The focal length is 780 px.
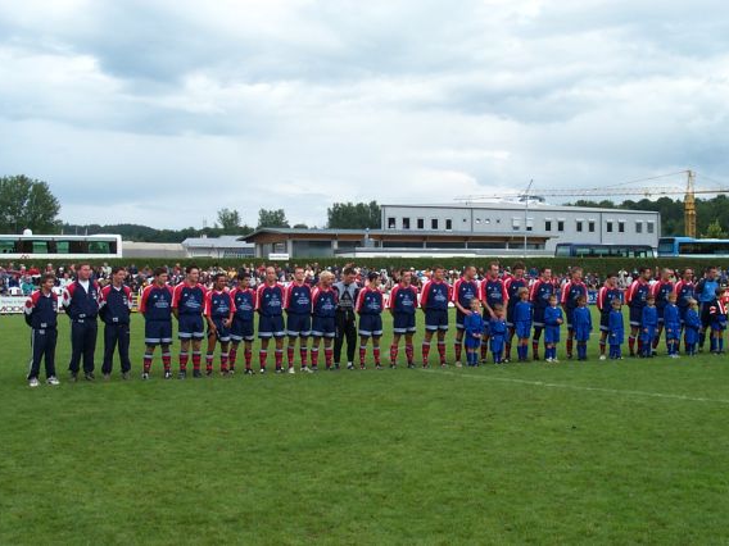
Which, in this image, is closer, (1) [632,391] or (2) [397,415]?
(2) [397,415]

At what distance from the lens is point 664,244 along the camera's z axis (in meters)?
67.5

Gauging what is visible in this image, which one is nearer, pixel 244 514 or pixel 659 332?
pixel 244 514

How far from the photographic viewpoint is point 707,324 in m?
18.7

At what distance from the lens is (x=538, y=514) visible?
6462mm

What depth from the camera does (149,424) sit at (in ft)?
33.5

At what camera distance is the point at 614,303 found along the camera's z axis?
1731 cm

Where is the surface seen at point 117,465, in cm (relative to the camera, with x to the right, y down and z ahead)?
(-257, 201, 815)

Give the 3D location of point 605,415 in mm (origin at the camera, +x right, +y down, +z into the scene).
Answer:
(3246, 1931, 10425)

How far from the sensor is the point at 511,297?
17.0 m

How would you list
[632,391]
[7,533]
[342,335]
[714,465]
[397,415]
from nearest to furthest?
[7,533] < [714,465] < [397,415] < [632,391] < [342,335]

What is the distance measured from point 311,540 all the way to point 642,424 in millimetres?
5525

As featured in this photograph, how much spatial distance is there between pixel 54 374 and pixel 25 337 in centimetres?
1034

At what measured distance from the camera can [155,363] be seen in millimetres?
17165

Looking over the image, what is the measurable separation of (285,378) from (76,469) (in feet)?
21.5

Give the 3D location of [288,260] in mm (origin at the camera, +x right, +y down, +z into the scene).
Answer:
(-4894, -780, 50023)

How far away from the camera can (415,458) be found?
27.2 feet

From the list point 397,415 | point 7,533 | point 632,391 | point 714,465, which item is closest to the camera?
point 7,533

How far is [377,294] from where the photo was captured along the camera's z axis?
15795mm

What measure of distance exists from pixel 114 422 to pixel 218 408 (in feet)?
5.04

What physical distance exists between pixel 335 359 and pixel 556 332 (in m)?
4.85

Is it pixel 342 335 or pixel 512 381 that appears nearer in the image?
pixel 512 381

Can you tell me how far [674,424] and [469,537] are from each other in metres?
4.96
